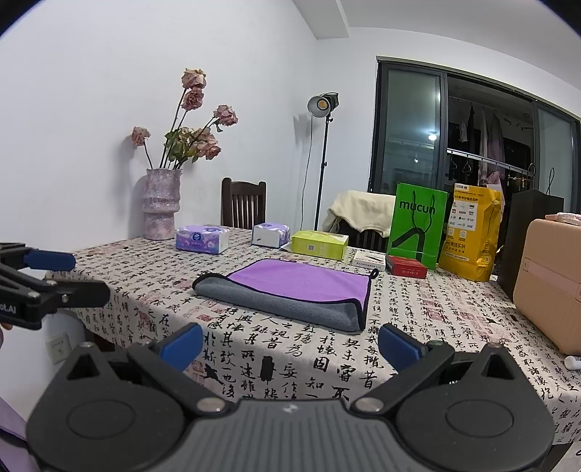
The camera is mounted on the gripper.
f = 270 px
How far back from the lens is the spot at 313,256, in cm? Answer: 82.2 centimeters
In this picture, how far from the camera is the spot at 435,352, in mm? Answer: 79 millimeters
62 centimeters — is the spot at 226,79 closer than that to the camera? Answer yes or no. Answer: no
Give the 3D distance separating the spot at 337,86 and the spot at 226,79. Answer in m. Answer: 1.407 meters
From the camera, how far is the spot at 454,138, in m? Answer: 2.782 meters
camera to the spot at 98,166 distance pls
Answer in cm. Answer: 63.3 centimeters
